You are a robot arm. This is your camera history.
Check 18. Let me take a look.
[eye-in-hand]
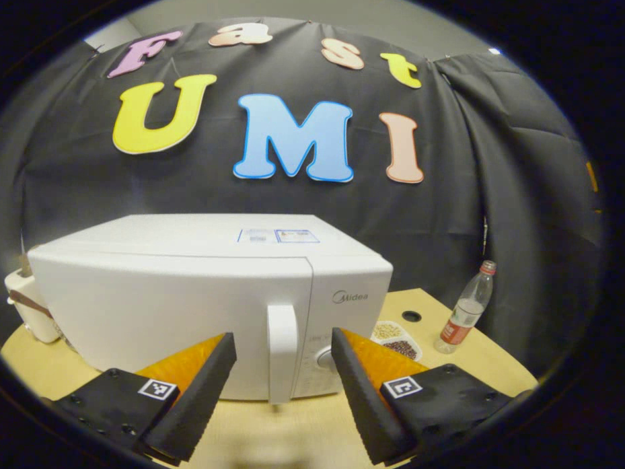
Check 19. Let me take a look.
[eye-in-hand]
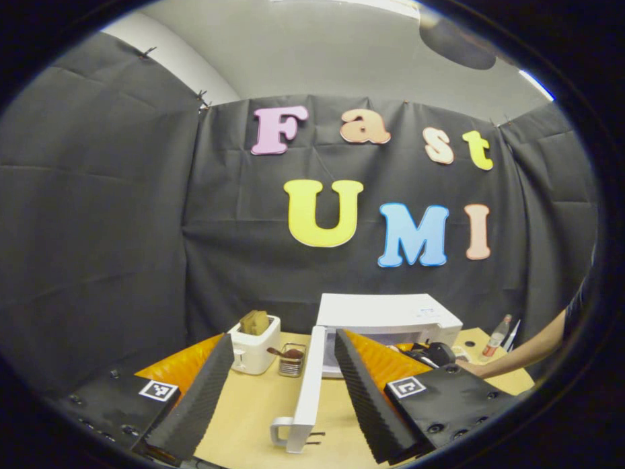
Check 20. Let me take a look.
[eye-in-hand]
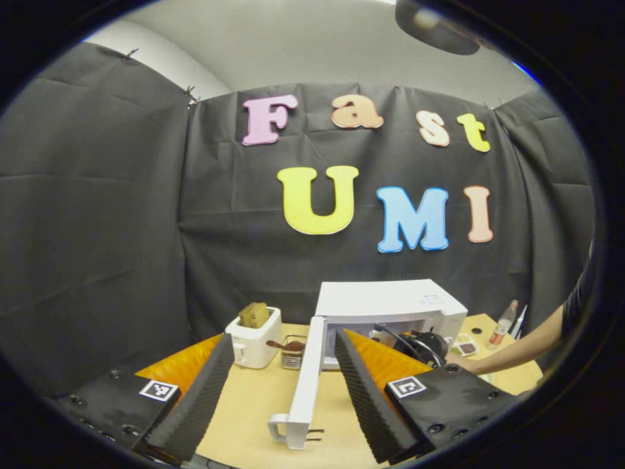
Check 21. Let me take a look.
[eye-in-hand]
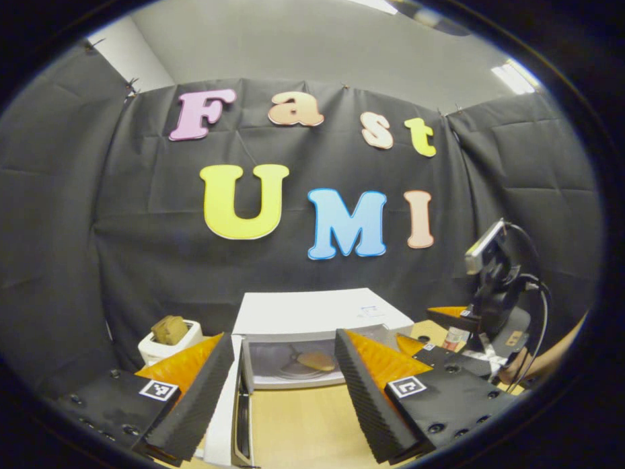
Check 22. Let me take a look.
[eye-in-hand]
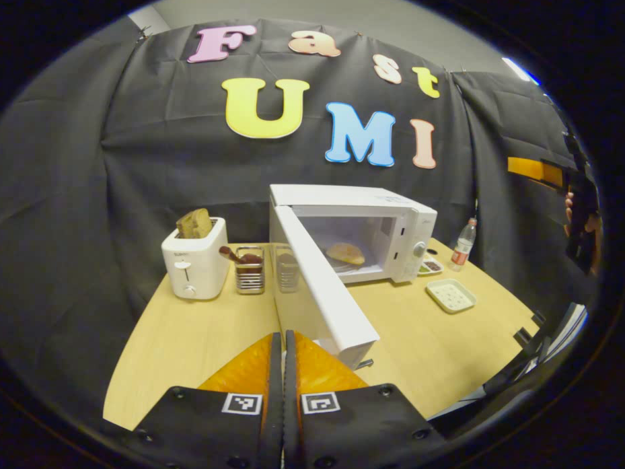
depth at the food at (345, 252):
25.9 in
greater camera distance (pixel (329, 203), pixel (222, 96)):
Pixel (222, 96)
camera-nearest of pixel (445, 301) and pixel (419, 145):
Pixel (445, 301)
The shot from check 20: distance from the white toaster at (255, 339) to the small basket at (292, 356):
5.4 in
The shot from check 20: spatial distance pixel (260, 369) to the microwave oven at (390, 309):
17.7 in
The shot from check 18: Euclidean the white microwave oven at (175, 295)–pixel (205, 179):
18.6 in
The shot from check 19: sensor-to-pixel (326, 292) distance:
35.1 in
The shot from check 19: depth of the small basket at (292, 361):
21.3 in
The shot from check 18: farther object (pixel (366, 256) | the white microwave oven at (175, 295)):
Pixel (366, 256)
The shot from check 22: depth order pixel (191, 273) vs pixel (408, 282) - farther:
Pixel (408, 282)
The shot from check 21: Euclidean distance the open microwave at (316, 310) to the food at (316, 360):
7.9 in
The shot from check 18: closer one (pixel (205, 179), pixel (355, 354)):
Pixel (355, 354)
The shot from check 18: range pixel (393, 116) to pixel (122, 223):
33.1 in
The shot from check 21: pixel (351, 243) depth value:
34.8 in
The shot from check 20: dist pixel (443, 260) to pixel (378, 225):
15.4 in
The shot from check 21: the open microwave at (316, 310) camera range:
21.1 in
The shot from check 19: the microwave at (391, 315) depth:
21.8 in
